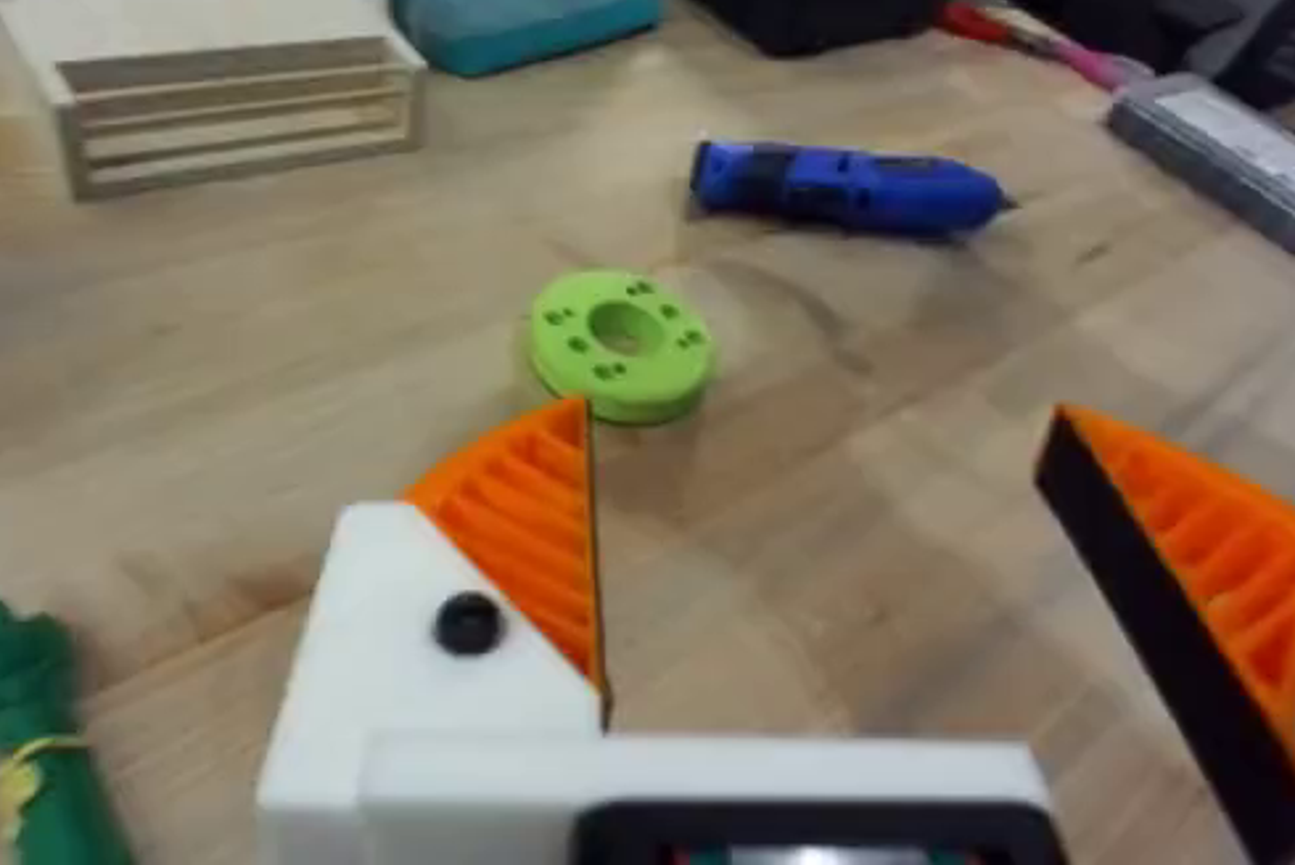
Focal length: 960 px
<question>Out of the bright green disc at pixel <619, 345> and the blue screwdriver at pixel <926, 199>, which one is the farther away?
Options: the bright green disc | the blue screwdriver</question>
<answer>the blue screwdriver</answer>
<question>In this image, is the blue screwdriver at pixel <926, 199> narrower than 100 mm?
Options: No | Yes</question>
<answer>Yes</answer>
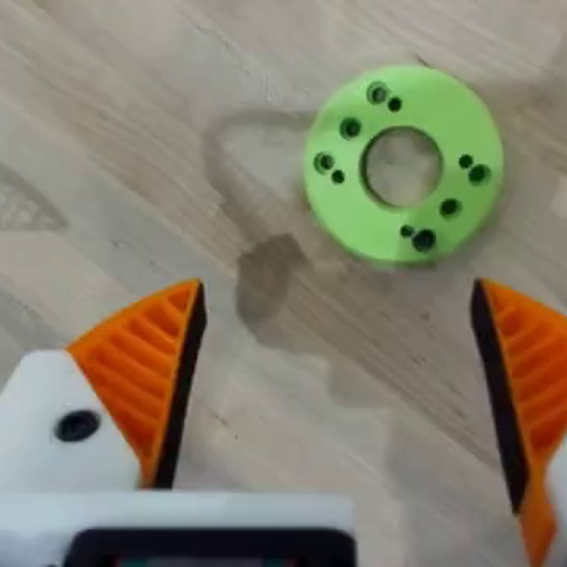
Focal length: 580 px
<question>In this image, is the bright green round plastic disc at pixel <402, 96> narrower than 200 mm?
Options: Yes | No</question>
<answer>Yes</answer>
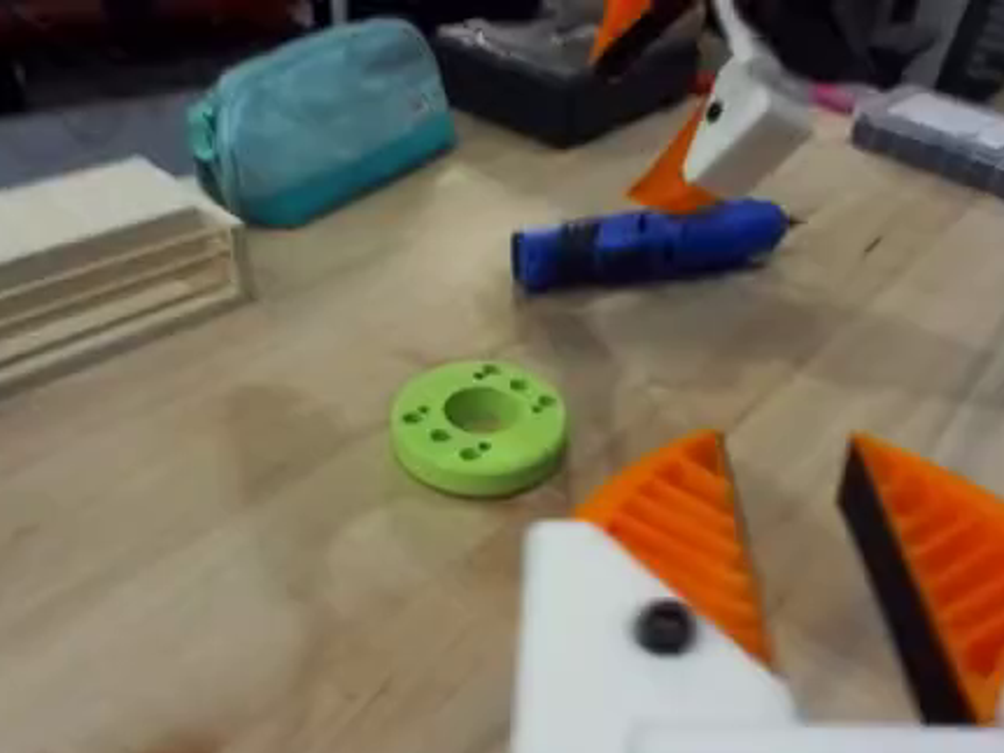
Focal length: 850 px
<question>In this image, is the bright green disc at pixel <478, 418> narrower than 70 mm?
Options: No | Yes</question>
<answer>No</answer>
